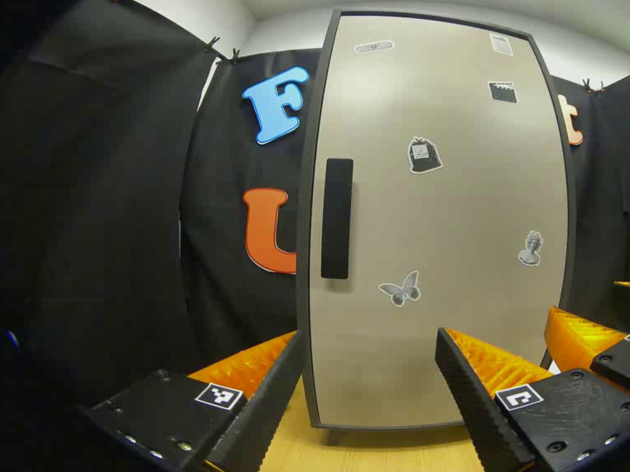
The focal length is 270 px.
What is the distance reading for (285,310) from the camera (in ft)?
2.622

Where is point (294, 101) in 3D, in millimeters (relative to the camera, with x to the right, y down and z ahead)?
(-97, -521, 811)

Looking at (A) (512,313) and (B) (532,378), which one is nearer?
(B) (532,378)

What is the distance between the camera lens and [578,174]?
22.39 inches

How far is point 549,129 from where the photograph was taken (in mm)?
232

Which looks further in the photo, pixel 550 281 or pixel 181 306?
pixel 181 306

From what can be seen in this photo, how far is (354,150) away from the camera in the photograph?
29.6 cm

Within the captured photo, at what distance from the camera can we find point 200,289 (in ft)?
2.844

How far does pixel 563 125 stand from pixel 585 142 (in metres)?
0.771

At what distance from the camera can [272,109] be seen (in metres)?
0.826

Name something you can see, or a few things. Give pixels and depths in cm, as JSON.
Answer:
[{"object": "black vertical handle", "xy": [337, 218], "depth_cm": 28.4}, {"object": "tall beige cabinet", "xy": [432, 231], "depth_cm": 28.0}]

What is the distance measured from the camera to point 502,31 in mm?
233

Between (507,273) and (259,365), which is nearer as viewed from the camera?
(259,365)

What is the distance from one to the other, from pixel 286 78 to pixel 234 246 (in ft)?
2.297

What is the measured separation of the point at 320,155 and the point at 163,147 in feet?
2.360

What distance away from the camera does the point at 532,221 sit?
24.9 centimetres

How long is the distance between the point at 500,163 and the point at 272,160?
69.1 cm

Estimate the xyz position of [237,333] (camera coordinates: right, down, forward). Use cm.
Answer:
(-28.8, 38.3, 84.8)
